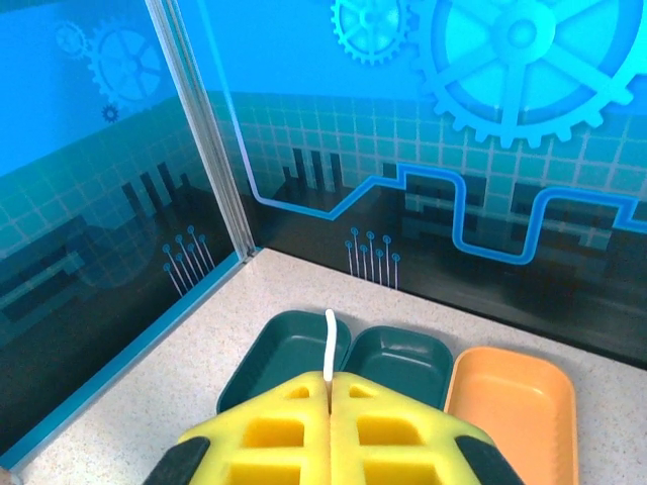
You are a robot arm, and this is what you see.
Depth estimate for the spot at (106, 284), please. Report lengths in mm. Reply in plain English.
Answer: Roughly 767 mm.
Depth estimate for the spot at (413, 365), please. Report lengths in mm. Reply in plain English.
Answer: Roughly 687 mm.
Depth estimate for the spot at (399, 151), please. Report lengths in mm. Reply in plain English.
Answer: Roughly 655 mm.
Depth estimate for the spot at (224, 267), please. Report lengths in mm. Reply in plain English.
Answer: Roughly 1026 mm.
Depth estimate for the spot at (248, 232), please. Report lengths in mm. Reply in plain English.
Answer: Roughly 1029 mm.
Depth estimate for the spot at (427, 349), please. Report lengths in mm. Reply in plain English.
Answer: Roughly 669 mm.
Based on this photo, what's the distance between the spot at (248, 232) and the spot at (224, 267)? Report lengths in mm. Reply in plain English.
Answer: About 107 mm.
